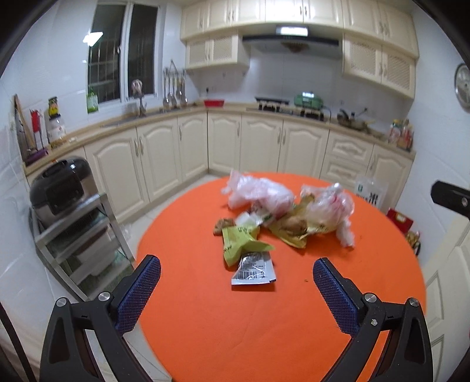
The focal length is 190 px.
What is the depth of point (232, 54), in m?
1.635
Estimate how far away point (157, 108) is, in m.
1.848
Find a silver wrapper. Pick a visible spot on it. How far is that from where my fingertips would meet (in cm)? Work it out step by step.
Where the fingertips would meet: pixel (237, 256), depth ≈ 13.1 cm
Silver wrapper: pixel (253, 270), depth ≈ 30.7 cm
Forward = object depth - fingertip depth = 30.7 - 13.1 = 17.6 cm
Right of the fingertips ≈ 2.7 cm
Down from the fingertips ≈ 7.2 cm
Straight-line distance = sqrt(forward^2 + right^2 + down^2) = sqrt(17.6^2 + 2.7^2 + 7.2^2) = 19.2 cm
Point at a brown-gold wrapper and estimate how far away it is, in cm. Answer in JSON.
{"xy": [293, 229], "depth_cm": 38.5}
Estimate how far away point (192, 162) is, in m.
2.005
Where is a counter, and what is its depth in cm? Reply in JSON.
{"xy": [258, 141], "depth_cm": 180.7}
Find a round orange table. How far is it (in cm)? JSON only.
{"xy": [206, 323], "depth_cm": 23.8}
